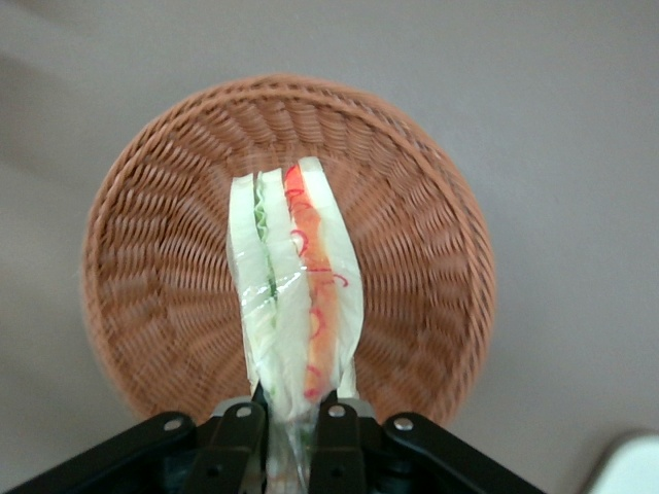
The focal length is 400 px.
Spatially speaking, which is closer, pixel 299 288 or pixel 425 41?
pixel 299 288

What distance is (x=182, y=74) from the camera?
31.9 centimetres

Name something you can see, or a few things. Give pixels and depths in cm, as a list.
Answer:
- reddish-brown wicker basket [145,258]: 32.0 cm
- sandwich [297,289]: 15.3 cm

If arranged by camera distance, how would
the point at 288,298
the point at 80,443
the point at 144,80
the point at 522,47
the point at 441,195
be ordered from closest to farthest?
1. the point at 288,298
2. the point at 441,195
3. the point at 522,47
4. the point at 144,80
5. the point at 80,443

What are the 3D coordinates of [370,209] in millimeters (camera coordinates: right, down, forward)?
(29, -33, 303)

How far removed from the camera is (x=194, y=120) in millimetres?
271

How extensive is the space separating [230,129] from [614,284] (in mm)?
313

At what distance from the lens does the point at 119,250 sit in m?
0.30

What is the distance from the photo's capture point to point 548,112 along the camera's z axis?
0.30 metres

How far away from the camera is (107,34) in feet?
1.05

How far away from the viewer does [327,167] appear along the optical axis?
0.30 m

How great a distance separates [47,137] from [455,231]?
0.34 m

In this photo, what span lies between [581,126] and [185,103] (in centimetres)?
28.4

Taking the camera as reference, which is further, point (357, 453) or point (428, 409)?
point (428, 409)

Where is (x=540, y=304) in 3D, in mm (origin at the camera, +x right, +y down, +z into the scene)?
(164, 41, 314)

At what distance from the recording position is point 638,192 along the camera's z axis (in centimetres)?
29.7

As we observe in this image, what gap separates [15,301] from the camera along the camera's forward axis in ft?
1.18

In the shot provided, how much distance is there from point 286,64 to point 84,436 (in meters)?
0.38
